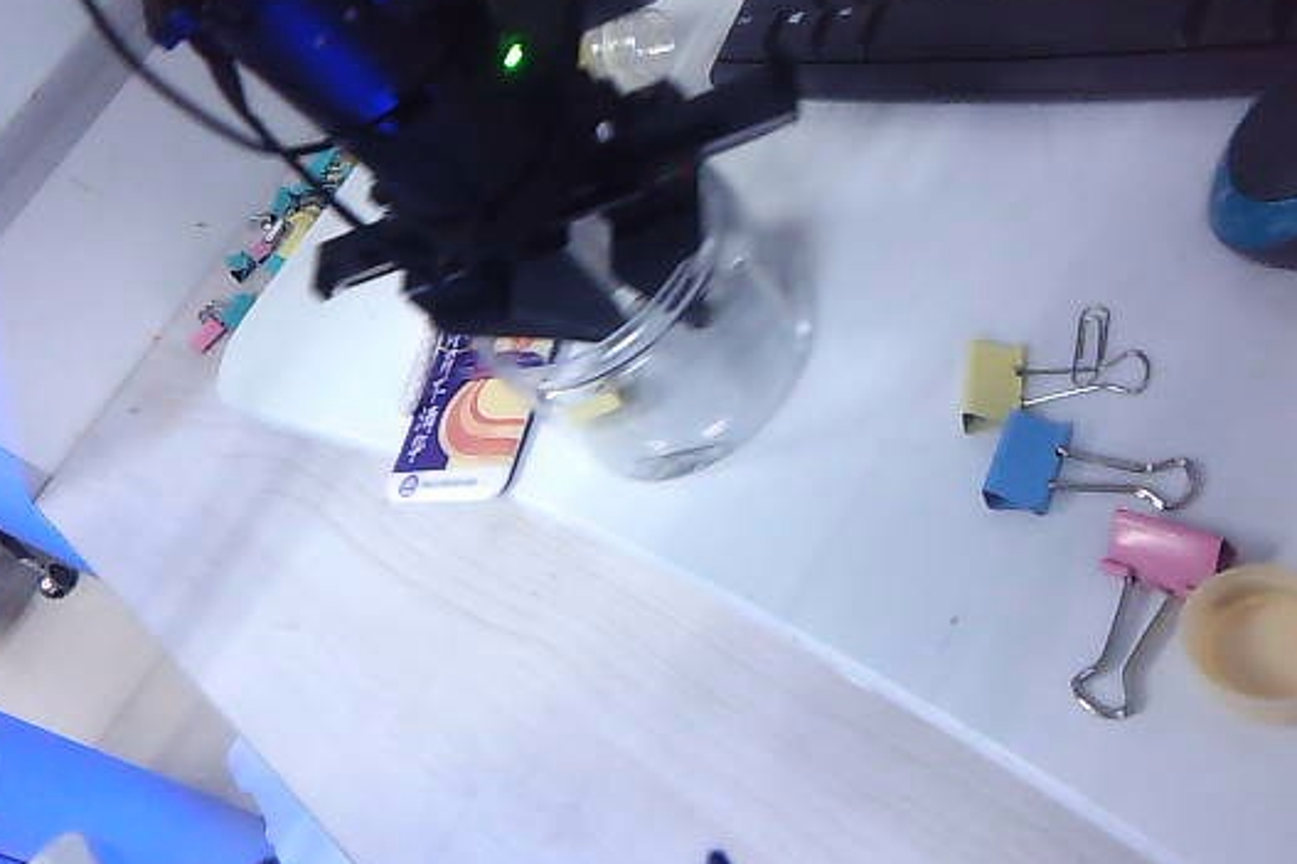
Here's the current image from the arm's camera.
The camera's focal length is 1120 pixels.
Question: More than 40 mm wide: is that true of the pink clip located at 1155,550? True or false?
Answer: false

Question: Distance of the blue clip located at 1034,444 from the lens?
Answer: about 29.9 cm

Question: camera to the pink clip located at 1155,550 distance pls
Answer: about 26.5 cm

